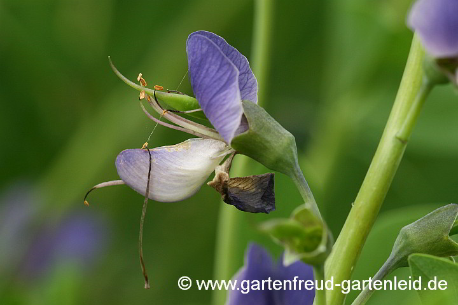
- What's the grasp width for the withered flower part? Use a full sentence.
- A grasp on the withered flower part requires a jaw opening of about 0.7 centimeters.
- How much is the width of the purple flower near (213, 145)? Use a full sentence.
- The purple flower near (213, 145) measures 3.1 centimeters across.
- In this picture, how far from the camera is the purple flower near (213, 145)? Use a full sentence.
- Looking through the camera, the purple flower near (213, 145) is about 20.4 centimeters away.
